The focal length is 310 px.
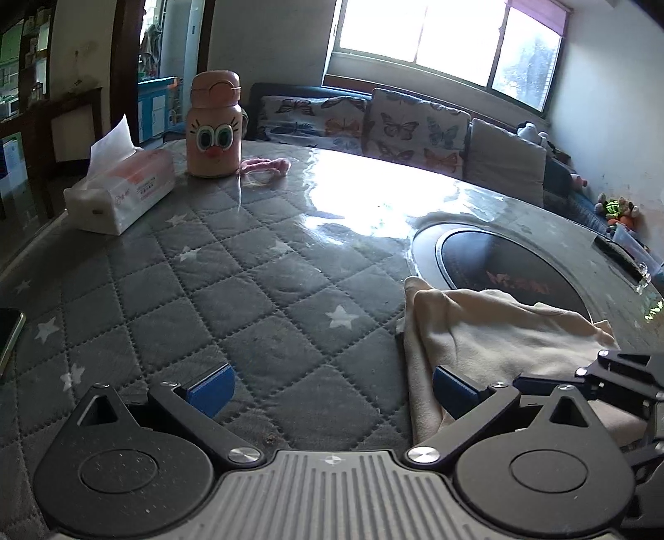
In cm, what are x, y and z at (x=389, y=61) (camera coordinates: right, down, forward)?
(44.6, -189.9, 199.6)

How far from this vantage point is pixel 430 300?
0.224 meters

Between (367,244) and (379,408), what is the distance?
0.612ft

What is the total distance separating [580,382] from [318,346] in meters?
0.178

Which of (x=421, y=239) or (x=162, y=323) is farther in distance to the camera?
(x=421, y=239)

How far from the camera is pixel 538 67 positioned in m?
1.865

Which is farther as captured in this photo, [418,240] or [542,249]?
[542,249]

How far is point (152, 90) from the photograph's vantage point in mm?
2265

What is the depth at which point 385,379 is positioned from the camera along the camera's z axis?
7.75 inches

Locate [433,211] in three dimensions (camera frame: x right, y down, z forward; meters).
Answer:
(0.146, -0.119, 0.429)

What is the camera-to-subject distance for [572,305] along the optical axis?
1.038 ft

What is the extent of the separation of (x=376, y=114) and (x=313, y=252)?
64.91 inches

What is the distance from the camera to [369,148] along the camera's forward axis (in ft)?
5.436

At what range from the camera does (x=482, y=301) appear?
0.239m

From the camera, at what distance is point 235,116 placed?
0.356m

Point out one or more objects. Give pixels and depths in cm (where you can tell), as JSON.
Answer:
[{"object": "cream cloth", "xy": [498, 332], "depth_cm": 22.6}, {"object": "tissue box", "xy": [120, 191], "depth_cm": 24.5}, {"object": "grey quilted table cover", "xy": [266, 316], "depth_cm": 22.2}, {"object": "pink band", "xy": [266, 166]}, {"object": "phone", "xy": [10, 337]}, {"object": "round hob", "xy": [511, 266], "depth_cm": 35.6}]

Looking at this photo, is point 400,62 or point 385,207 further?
point 400,62

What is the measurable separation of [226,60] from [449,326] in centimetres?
216.6
